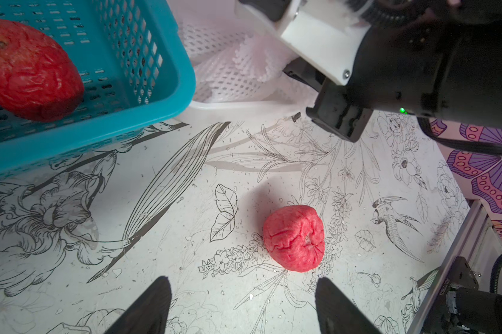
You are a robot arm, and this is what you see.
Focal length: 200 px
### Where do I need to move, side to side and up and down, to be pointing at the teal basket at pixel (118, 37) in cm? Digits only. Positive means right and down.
(-13.0, -11.3)

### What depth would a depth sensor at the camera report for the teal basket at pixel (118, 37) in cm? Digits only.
20.6

